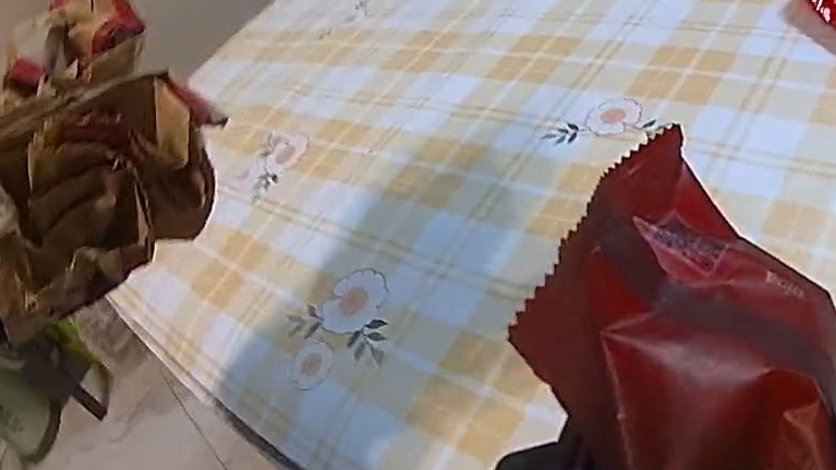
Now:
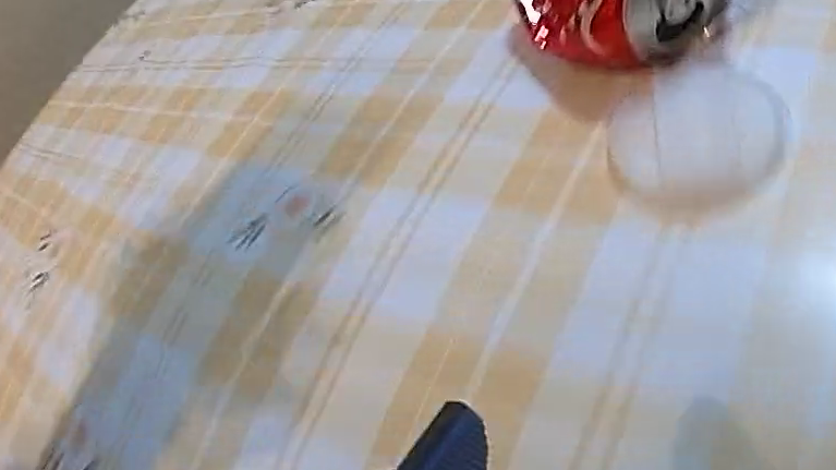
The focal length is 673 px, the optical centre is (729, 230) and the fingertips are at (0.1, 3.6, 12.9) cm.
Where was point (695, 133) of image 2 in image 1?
out of view
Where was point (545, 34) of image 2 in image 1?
[828, 11]
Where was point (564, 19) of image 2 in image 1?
out of view
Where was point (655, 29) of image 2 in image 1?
out of view
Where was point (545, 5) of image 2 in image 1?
out of view
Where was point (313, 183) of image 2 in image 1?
[626, 101]
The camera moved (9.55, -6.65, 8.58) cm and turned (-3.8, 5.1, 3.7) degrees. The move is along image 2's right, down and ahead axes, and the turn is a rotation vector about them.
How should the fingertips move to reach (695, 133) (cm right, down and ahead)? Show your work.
Match in image 1: out of view, so can't triangulate
Depth by eye ~ 25.0 cm
Right of the camera = (x - centre x) * depth / focal length = (695 - 729) * 25.0 / 673 = -1.3 cm
Down from the camera = (y - centre y) * depth / focal length = (133 - 230) * 25.0 / 673 = -3.6 cm
From the fingertips = (right, down, depth) - fingertips = (-1.3, -3.6, 25.0) - (0.1, 3.6, 12.9) = (-1.4, -7.2, 12.1) cm
Would closing now pinch that exact spot? no
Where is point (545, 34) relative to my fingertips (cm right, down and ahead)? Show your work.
Match in image 1: (828, 11)
Lens distortion: too large to triangulate
Depth by eye ~ 27.8 cm
Right of the camera ~ -8.1 cm
Down from the camera ~ -8.6 cm
From the fingertips = (right, down, depth) - fingertips = (-8.1, -8.6, 27.8) - (0.1, 3.6, 12.9) = (-8.2, -12.2, 14.9) cm
Would closing now pinch that exact spot? no
